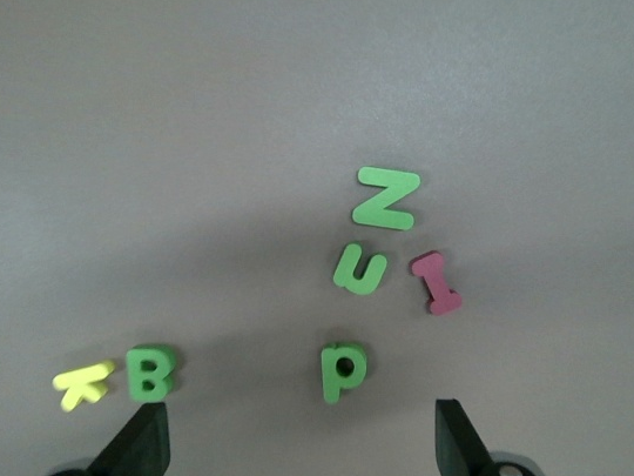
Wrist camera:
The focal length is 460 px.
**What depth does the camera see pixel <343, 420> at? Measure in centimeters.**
The depth is 26.1 cm.

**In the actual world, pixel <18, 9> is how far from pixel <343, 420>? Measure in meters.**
Roughly 0.282 m in a straight line.

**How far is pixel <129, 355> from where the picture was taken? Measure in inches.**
Maybe 10.2 in.

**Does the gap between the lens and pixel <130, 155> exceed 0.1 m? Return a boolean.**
true

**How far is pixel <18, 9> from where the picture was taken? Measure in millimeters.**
Somewhere near 241 mm.

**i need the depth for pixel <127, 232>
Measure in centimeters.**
25.4 cm or so.

